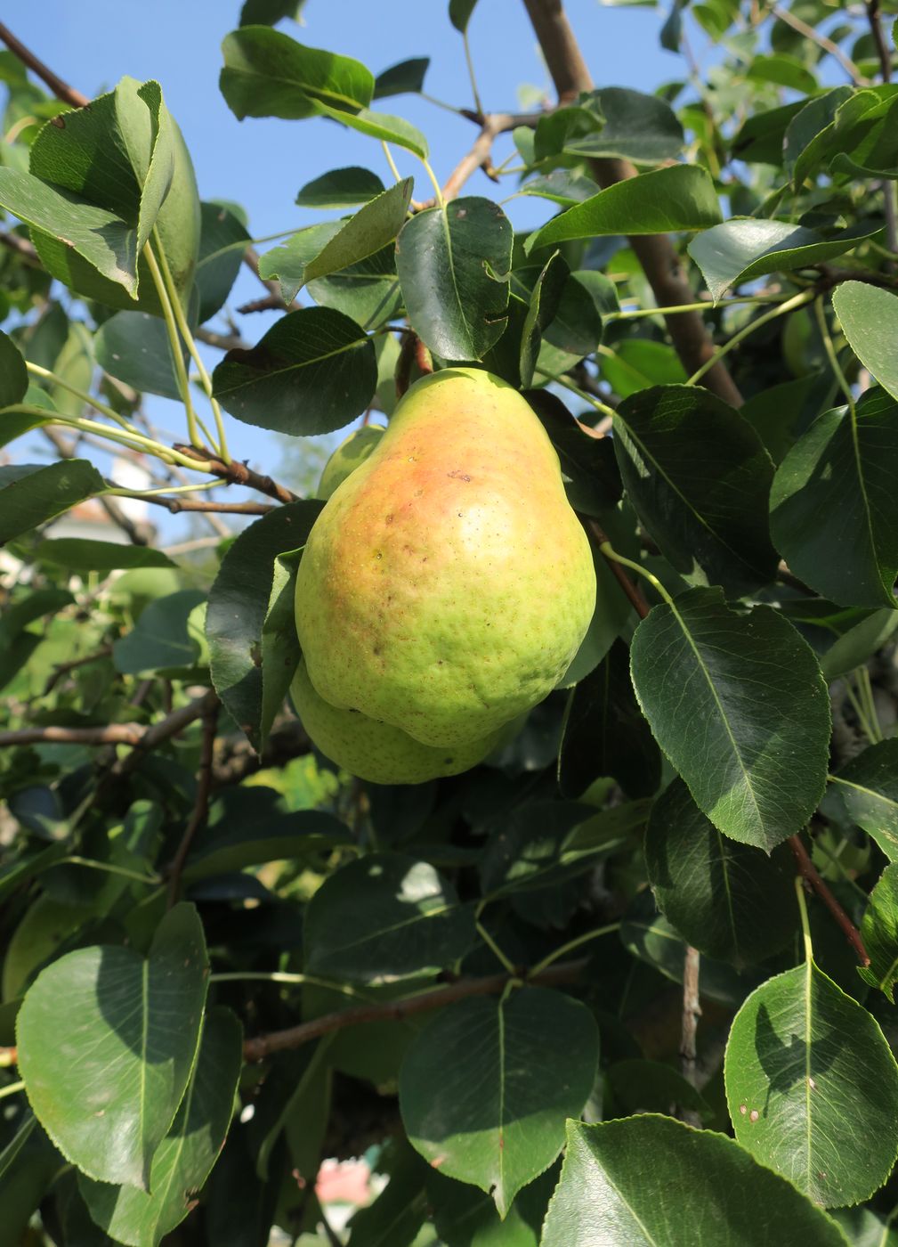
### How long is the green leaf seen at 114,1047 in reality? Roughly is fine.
Roughly 8 centimeters.

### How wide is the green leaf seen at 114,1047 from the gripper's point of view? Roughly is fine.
Roughly 5 centimeters.

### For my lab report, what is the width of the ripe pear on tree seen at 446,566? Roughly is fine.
Roughly 7 centimeters.

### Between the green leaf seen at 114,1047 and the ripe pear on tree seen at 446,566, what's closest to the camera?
The ripe pear on tree.

